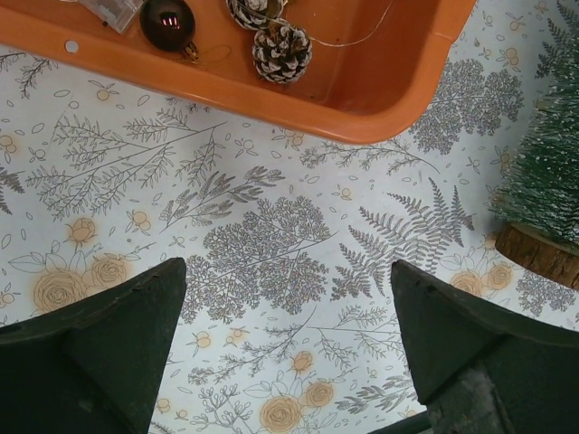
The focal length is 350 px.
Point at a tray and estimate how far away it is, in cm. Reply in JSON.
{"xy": [363, 92], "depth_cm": 25.0}
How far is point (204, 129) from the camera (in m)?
0.285
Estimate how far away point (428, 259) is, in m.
0.337
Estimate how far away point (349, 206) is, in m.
0.316
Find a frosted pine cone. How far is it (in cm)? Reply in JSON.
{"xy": [282, 45], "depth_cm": 23.6}
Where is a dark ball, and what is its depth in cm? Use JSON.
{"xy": [167, 20], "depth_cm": 23.5}
